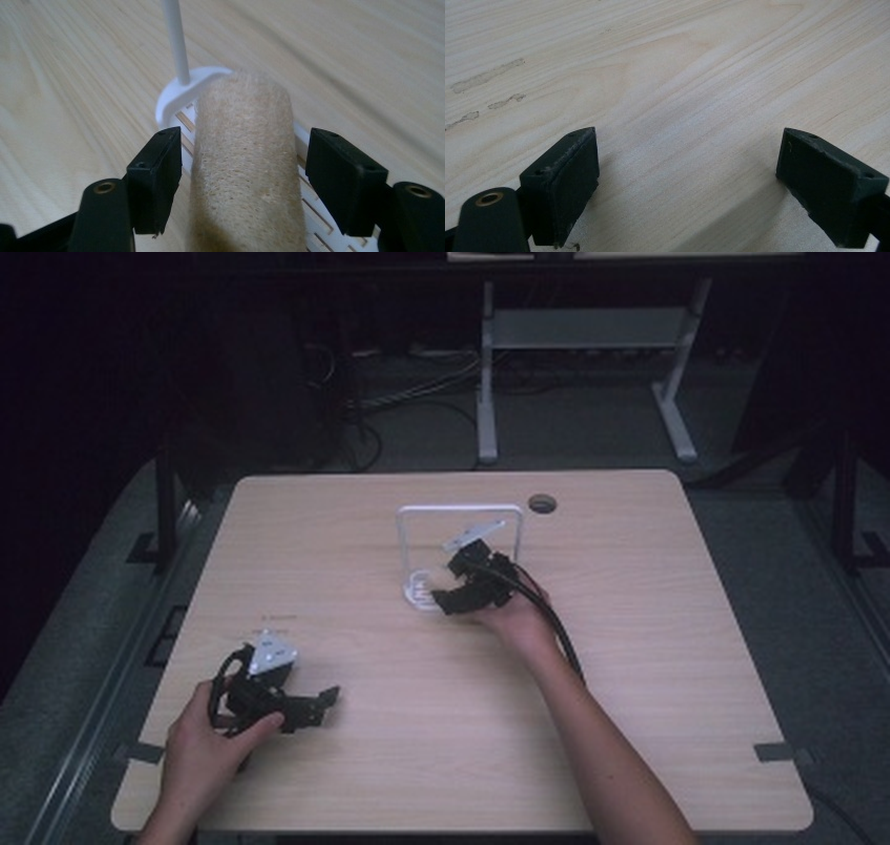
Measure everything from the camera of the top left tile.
Of point (177,40) and point (106,80), the one sitting further away is point (106,80).
Of point (82,180) and point (306,88), the one sitting further away is point (306,88).
Relative to the camera, point (261,42) sits at a depth of nineteen centimetres.
The camera depth at point (404,87) is seventeen centimetres.
